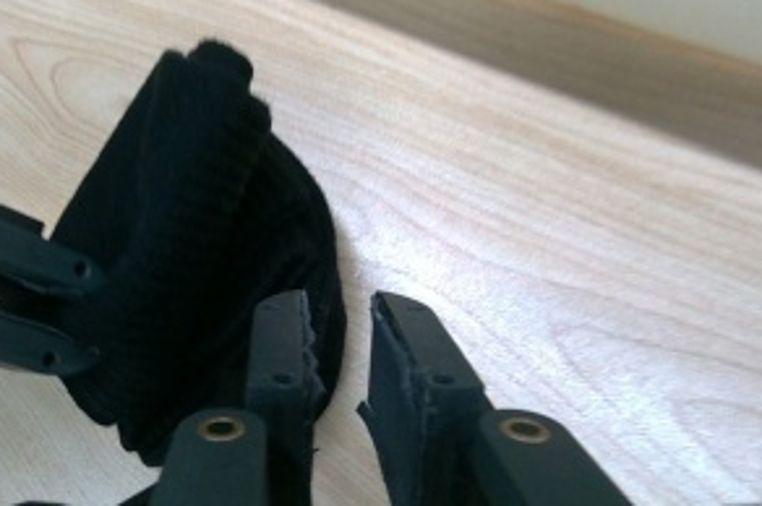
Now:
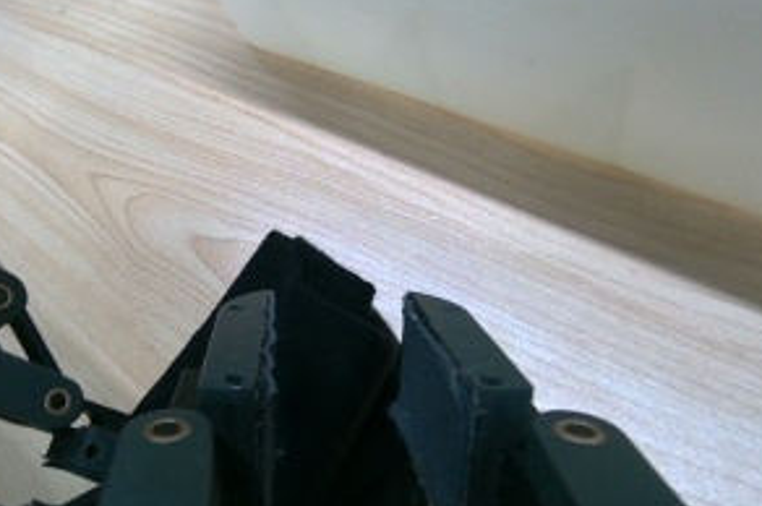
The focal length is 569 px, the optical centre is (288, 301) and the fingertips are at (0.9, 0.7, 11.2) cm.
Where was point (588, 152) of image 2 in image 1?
out of view
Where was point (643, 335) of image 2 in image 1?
[594, 183]
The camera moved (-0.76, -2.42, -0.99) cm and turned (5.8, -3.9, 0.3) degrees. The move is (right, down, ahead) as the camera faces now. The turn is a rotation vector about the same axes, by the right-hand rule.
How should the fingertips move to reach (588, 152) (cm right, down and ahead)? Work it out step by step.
Same point in image 1: out of view, so can't triangulate
Depth ≈ 16.1 cm
Right of the camera = (x - centre x) * depth / focal length = (588 - 288) * 16.1 / 569 = 8.5 cm
Down from the camera = (y - centre y) * depth / focal length = (152 - 301) * 16.1 / 569 = -4.2 cm
From the fingertips = (right, down, depth) - fingertips = (8.5, -4.2, 16.1) - (0.9, 0.7, 11.2) = (7.6, -4.9, 4.9) cm
Between the fingers? no
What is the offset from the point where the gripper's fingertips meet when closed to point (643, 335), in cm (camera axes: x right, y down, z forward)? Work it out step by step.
Same point in image 1: (594, 183)
Lens distortion: small
Corrected for the turn = (594, 183) rotated by (-5.8, 3.9, -0.3) degrees = (640, 237)
Parallax in y = 237 - 335 = -98 px
Pixels from centre = 237 - 301 = -64 px
Depth = (focal length * move down - pixels from centre * move ahead) / parallax = (569 * (-2.42) - (-64) * (-0.99)) / (-98) = (-1376.98 - 63.36) / (-98) = -1440.34 / (-98) = 14.7 cm
Right of the camera = (x - centre x) * depth / focal length = (643 - 288) * 14.7 / 569 = 9.2 cm
Down from the camera = (y - centre y) * depth / focal length = (335 - 301) * 14.7 / 569 = 0.9 cm
From the fingertips = (right, down, depth) - fingertips = (9.2, 0.9, 14.7) - (0.9, 0.7, 11.2) = (8.3, 0.2, 3.5) cm
Between the fingers? no
